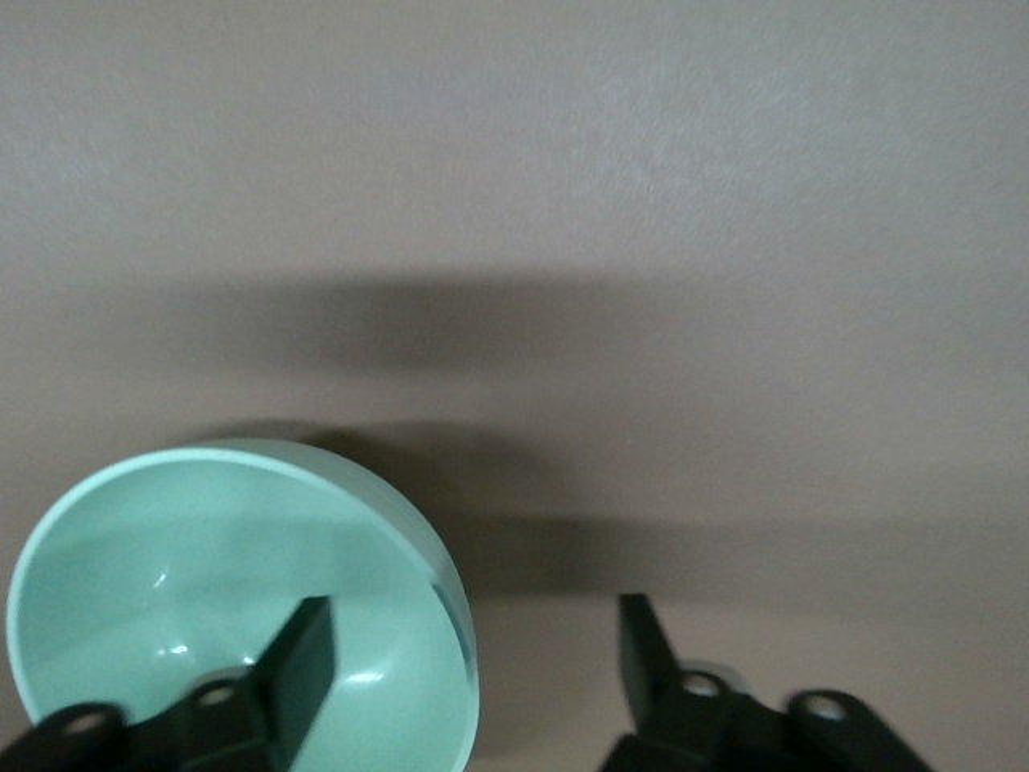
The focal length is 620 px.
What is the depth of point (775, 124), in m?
0.174
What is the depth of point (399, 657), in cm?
20.9
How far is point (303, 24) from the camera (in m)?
0.178
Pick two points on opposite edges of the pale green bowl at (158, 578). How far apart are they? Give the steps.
Actual span ≈ 12.9 cm
Edge pixels: (21, 553), (473, 641)
Apparent span = √((473 − 21)² + (641 − 553)²) = 460 px
